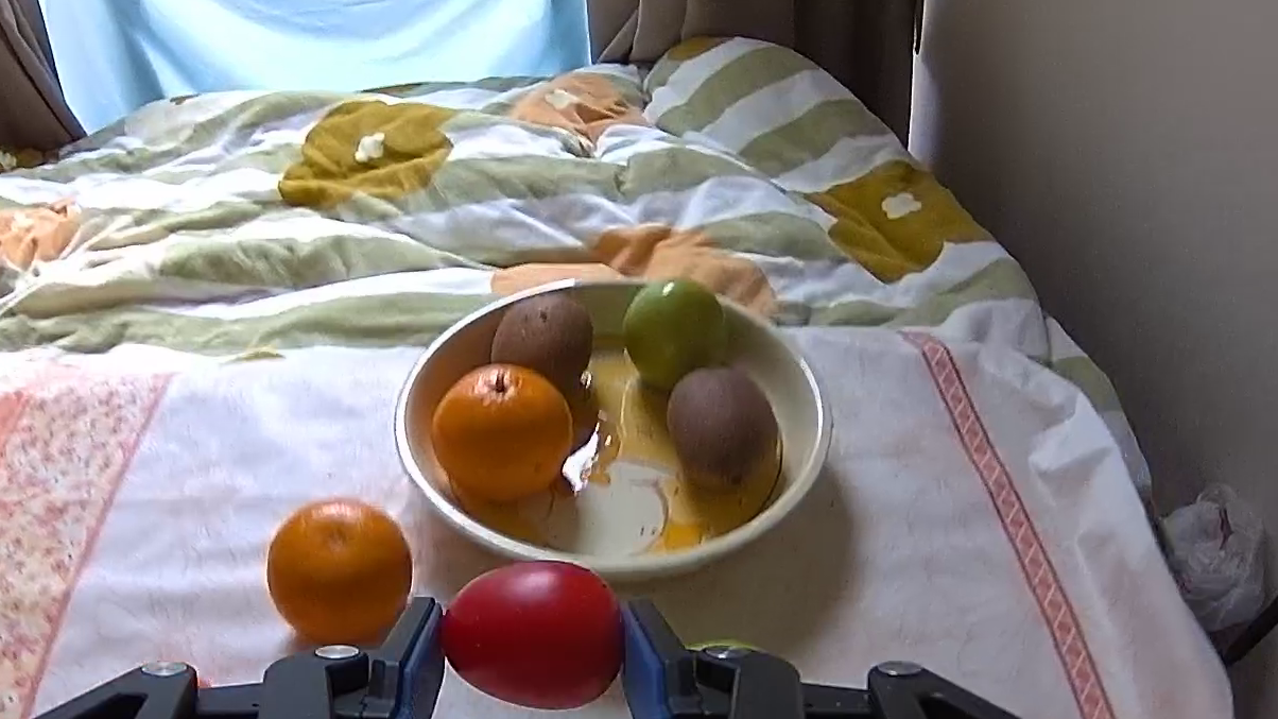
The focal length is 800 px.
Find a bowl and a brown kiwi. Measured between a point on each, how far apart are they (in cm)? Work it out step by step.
Bowl: pixel (599, 527), depth ≈ 34.8 cm
Brown kiwi: pixel (723, 426), depth ≈ 34.0 cm
Offset in the image plane ≈ 7.0 cm
Depth offset = 34.8 − 34.0 = 0.8 cm
Total distance = √(offset in the image plane² + depth offset²) = √(7.0² + 0.8²) = 7.0 cm
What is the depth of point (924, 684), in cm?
8.5
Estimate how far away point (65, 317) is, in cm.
89.7
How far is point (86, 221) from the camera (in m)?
1.033
